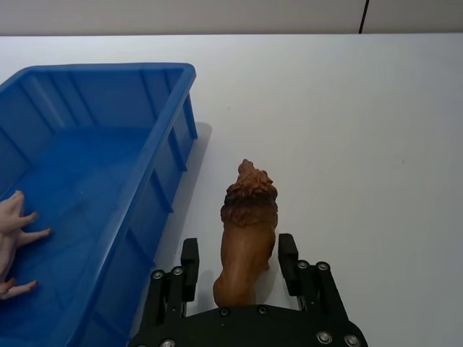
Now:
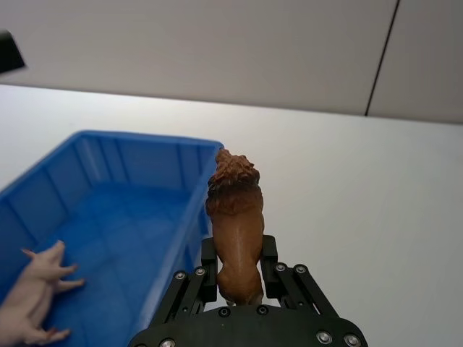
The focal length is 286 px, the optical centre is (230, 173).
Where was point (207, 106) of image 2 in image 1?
[183, 40]
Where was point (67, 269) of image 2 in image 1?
[26, 218]
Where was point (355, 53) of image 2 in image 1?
out of view
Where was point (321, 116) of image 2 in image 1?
[310, 37]
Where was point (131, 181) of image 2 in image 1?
[98, 124]
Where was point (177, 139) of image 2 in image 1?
[140, 66]
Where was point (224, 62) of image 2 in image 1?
out of view
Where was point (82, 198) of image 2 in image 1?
[45, 146]
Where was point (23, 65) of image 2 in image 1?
out of view
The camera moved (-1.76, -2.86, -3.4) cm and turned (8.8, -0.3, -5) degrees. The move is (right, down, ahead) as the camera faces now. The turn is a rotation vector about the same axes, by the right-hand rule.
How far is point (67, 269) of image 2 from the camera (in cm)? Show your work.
In image 1: (26, 218)
Lens distortion: small
With the camera's turn undone = (26, 218) rotated by (-8.8, 0.3, 5) degrees = (17, 245)
Parallax in x = 17 - 67 = -50 px
Pixels from centre = 17 - 230 = -213 px
Depth = (focal length · move right - pixels from centre · move ahead) / parallax = (286 · (-1.76) - (-213) · (-3.4)) / (-50) = (-503.36 - 724.2) / (-50) = -1227.56 / (-50) = 24.6 cm
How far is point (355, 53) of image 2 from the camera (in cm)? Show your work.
In image 1: out of view, so can't triangulate
Depth by eye ≈ 45.0 cm
